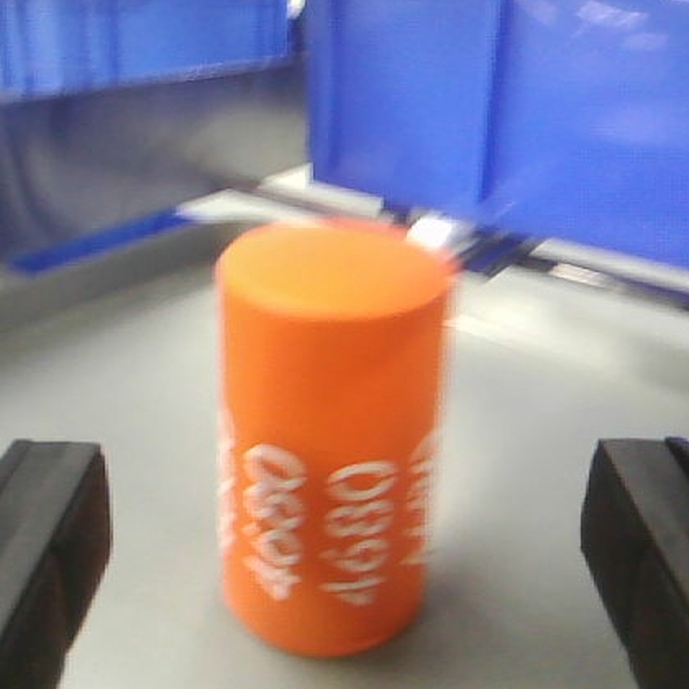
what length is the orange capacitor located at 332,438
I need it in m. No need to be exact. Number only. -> 0.09
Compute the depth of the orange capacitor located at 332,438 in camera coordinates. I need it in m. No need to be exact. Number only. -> 0.15
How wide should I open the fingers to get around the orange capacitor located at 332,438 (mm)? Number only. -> 44
